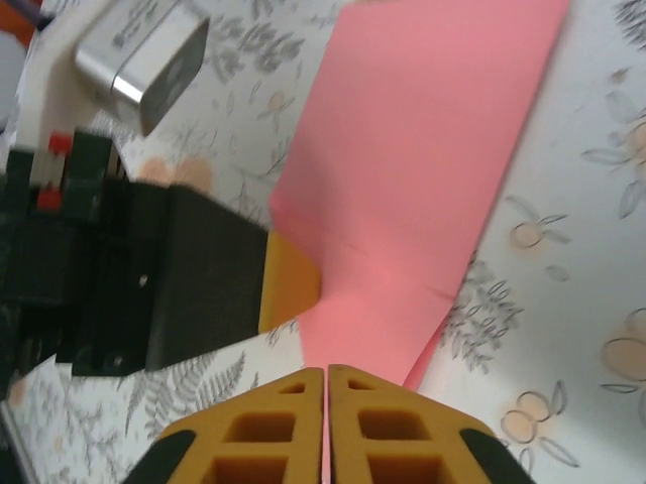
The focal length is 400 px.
Is point x=591, y=20 or is point x=418, y=413 the farther one from the camera?
Point x=591, y=20.
which one closer to camera, point x=453, y=410 or point x=220, y=219?
Point x=453, y=410.
Depth-wise, point x=475, y=98 or point x=116, y=408: which comes first?
Point x=475, y=98.
Find the depth of point x=237, y=374.
About 19.1 cm.
How far is it from point x=237, y=374 over to point x=418, y=413?
About 13.9 cm.
Distance, point x=453, y=410 to point x=220, y=219?
About 9.0 cm.
In the actual world, point x=591, y=20 is how far from point x=116, y=408?
About 30.4 cm.
